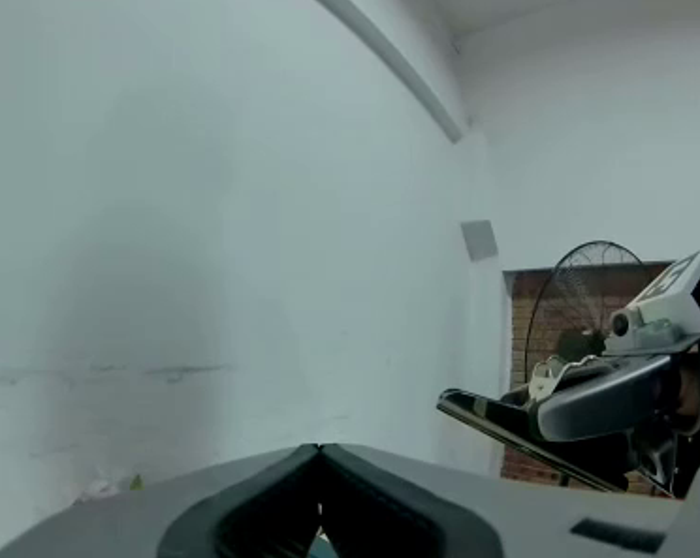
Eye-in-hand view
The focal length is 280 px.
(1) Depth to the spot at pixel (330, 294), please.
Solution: 63 cm or so.
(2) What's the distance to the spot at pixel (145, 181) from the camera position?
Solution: Somewhere near 35 cm.
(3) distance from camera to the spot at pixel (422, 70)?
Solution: 110 cm.
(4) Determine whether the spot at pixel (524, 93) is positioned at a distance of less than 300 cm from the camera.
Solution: yes
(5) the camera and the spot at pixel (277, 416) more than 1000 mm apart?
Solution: no
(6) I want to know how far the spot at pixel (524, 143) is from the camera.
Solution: Approximately 140 cm.
